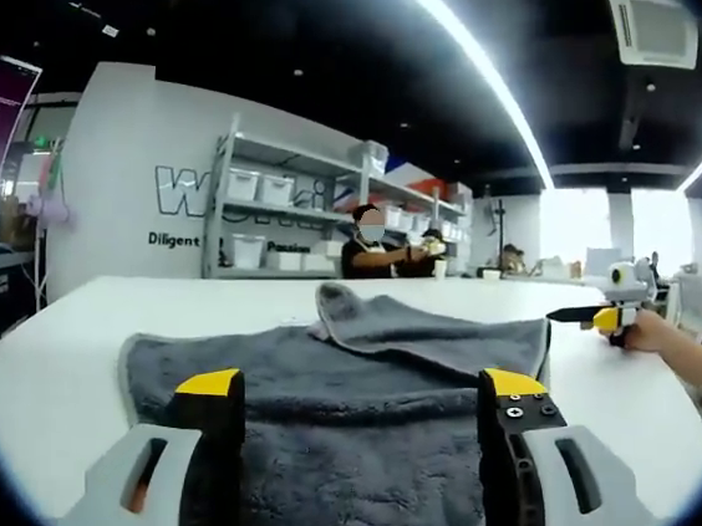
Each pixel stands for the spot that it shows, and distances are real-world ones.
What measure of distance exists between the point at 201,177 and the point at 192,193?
0.187 metres

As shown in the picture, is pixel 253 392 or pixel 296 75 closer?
pixel 253 392

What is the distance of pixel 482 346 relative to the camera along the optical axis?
29.6 cm

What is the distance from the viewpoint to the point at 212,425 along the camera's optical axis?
65 mm

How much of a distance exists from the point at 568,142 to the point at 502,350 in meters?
4.607

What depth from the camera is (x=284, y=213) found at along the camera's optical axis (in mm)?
2577

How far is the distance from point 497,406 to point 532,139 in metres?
3.919

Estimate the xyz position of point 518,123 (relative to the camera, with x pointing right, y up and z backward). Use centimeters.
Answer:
(199.8, 167.0, -237.8)

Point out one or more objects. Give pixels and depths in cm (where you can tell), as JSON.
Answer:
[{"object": "white tabletop", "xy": [44, 371]}, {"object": "grey towel", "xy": [355, 389], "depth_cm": 20.0}]

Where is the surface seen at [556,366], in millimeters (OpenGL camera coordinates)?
(258, -133, -239)

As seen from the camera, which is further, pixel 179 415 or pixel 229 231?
pixel 229 231

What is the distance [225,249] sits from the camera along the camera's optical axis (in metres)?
2.449

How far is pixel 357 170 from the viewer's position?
9.154 ft

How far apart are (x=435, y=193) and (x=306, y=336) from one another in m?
3.770

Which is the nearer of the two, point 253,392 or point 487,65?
point 253,392

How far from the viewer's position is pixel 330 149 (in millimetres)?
3302

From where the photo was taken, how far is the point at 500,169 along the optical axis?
175.95 inches

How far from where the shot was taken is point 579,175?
143.41 inches
